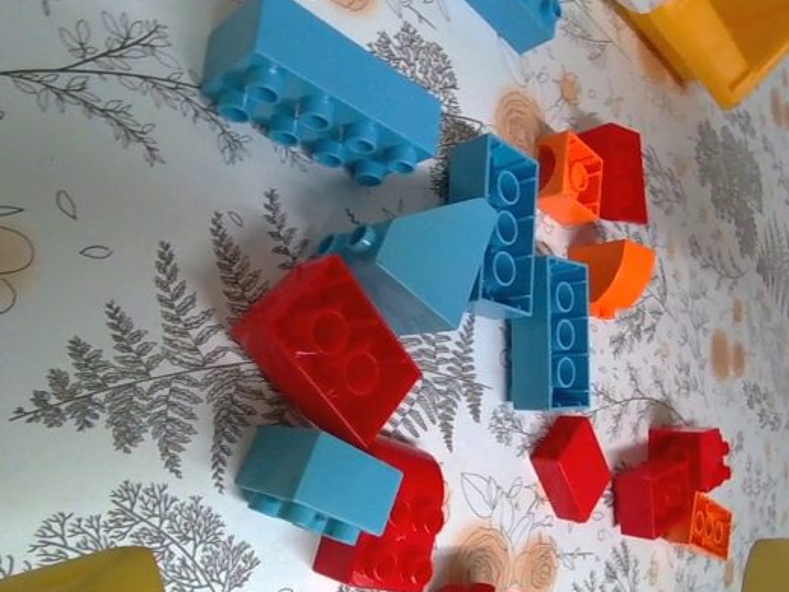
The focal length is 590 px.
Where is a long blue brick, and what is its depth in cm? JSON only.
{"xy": [282, 71], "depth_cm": 14.9}
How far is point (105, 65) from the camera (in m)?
0.15
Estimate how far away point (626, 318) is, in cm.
33.6
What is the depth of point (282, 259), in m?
0.18
